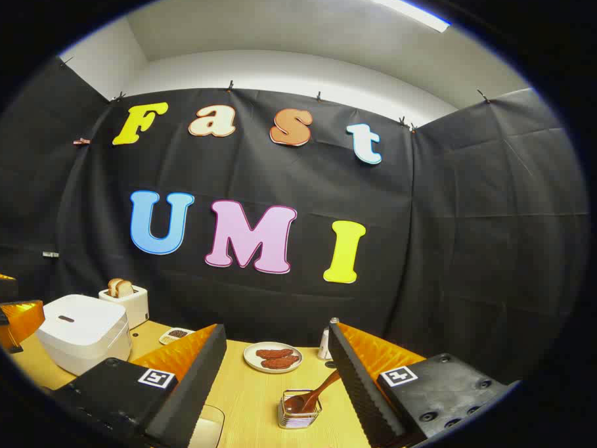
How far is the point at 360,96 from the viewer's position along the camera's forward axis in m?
1.253

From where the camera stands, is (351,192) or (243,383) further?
(351,192)

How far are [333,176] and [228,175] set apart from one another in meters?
0.497

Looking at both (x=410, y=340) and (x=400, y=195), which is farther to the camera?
(x=400, y=195)

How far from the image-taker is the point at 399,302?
93.1 centimetres

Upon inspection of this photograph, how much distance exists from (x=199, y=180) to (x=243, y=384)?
89.8cm

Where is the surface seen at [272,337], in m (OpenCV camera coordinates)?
(-0.105, 0.577, 0.806)

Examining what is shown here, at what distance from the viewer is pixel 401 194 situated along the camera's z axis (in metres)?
1.078

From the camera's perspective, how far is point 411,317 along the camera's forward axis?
0.826 metres

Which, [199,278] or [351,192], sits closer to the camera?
[199,278]

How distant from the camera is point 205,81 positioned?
0.971 m

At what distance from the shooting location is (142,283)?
0.718 metres

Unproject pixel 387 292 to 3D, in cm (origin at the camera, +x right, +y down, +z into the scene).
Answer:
(46.4, 38.6, 94.9)

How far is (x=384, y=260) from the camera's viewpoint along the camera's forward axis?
0.971 meters

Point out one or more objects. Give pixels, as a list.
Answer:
- chopstick holder [299,412]

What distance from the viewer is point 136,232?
0.726m

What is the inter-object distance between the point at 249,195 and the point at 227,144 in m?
0.315

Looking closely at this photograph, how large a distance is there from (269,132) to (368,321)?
1.188 meters
